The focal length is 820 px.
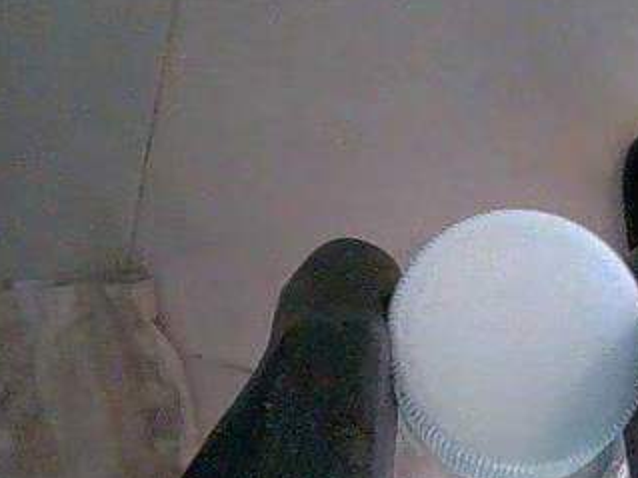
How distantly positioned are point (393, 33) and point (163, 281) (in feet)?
0.868

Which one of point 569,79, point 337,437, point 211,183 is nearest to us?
point 337,437

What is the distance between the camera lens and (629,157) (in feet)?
1.877

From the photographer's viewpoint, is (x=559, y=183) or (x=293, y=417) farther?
(x=559, y=183)

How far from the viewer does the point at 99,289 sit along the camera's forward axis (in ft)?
2.213

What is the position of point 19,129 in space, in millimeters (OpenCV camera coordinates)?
(-229, -85, 676)

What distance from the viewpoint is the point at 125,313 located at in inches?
26.45

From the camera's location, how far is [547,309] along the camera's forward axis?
8.2 cm

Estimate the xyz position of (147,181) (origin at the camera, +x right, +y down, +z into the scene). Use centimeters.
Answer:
(-13.1, -4.5, 66.4)

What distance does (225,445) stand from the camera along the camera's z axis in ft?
0.226

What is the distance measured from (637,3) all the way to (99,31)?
1.318 feet

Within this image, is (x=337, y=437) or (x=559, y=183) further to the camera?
(x=559, y=183)

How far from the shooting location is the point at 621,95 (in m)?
0.570

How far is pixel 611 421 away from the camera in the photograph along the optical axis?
3.09 inches

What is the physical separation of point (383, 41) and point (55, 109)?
260 mm

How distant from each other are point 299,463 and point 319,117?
574mm

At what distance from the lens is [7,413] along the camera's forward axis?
0.691m

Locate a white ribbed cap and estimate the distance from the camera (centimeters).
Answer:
(517,349), 8.1 centimeters
